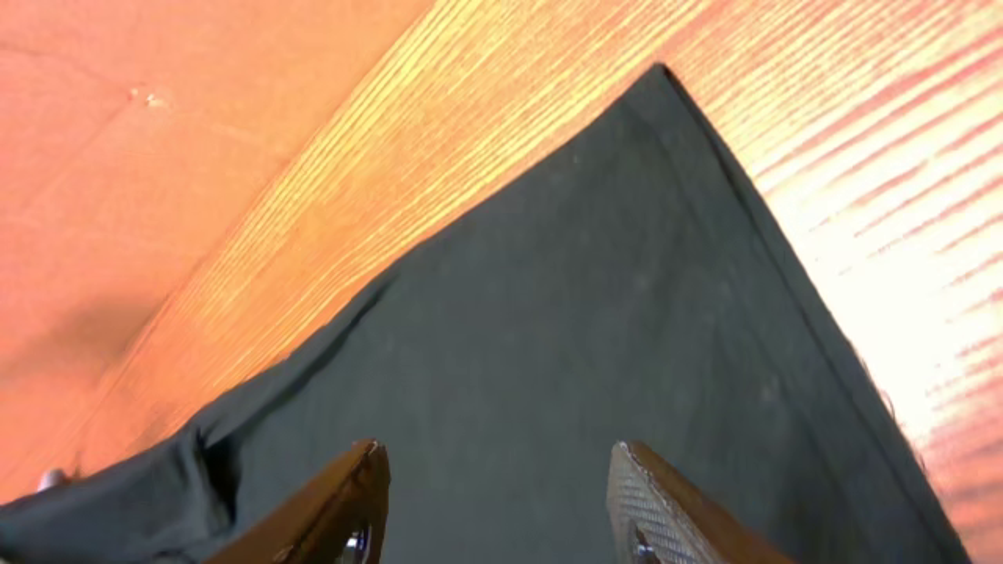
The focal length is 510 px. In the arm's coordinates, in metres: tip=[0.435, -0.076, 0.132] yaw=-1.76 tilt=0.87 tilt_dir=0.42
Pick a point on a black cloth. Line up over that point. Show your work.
Black cloth: at (604, 315)
Where the gripper would land: (690, 437)
Error right in the image ≈ -0.035 m
Error up in the image ≈ 0.054 m
Image right, in the arm's axes = (cos(yaw), sin(yaw)) = (cos(-1.76), sin(-1.76)) = (-0.188, -0.982)
Image up, in the arm's axes = (-sin(yaw), cos(yaw)) = (0.982, -0.188)
Move = error right × image right + error up × image up = -0.035 × (-0.188, -0.982) + 0.054 × (0.982, -0.188) = (0.060, 0.024) m
Goal = tip + move = (0.435, -0.076) + (0.060, 0.024) = (0.495, -0.052) m
Length of the move = √(0.060² + 0.024²) = 0.065 m
Lined up to begin with (within 0.02 m)? 0.065 ≥ 0.02, so no
